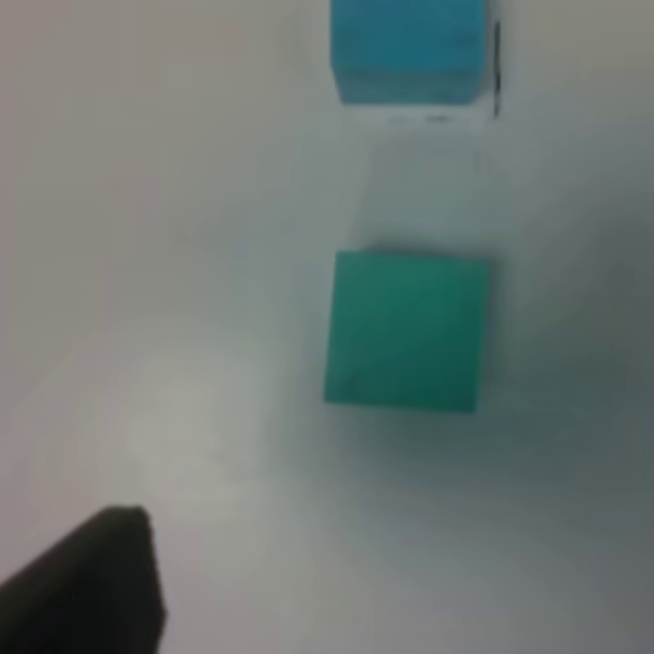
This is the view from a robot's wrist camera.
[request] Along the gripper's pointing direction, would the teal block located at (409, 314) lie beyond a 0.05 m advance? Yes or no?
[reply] Yes.
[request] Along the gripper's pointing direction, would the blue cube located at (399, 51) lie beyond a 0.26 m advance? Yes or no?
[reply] No.
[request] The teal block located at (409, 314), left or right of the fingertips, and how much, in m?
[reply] Left: 0.004 m.
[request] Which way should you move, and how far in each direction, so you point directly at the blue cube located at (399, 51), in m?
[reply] Left: 0.005 m, up: 0.056 m.
